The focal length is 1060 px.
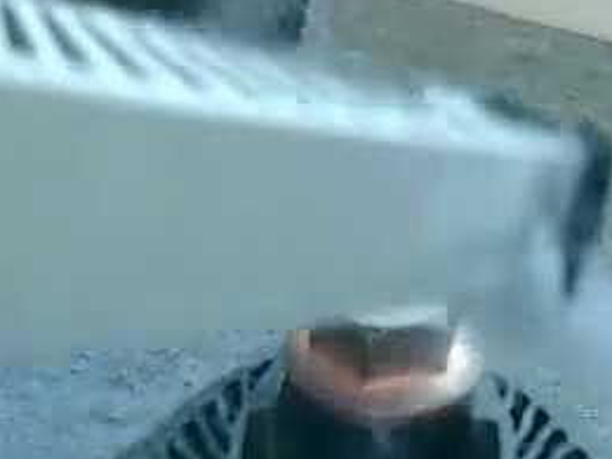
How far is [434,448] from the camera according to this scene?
109 millimetres

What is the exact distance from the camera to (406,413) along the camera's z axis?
0.105m

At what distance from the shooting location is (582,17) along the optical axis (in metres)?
0.518

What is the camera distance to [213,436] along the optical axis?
108 millimetres

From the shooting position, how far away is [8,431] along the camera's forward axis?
314 mm

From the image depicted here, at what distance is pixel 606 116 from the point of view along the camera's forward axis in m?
0.445

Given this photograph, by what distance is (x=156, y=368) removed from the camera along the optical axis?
0.332m

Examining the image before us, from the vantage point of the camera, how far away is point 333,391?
0.352 ft
